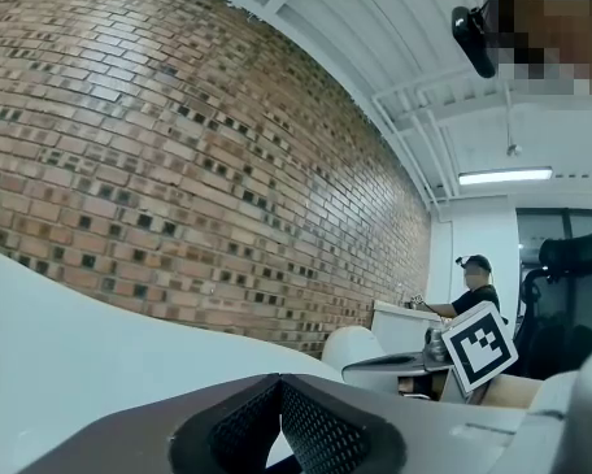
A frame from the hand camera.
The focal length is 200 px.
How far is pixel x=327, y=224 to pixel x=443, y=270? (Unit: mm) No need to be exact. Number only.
2656
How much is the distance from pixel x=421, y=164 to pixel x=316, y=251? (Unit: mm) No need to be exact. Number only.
2545
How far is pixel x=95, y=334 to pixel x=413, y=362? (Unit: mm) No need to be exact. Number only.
775
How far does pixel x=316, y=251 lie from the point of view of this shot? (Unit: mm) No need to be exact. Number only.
1118
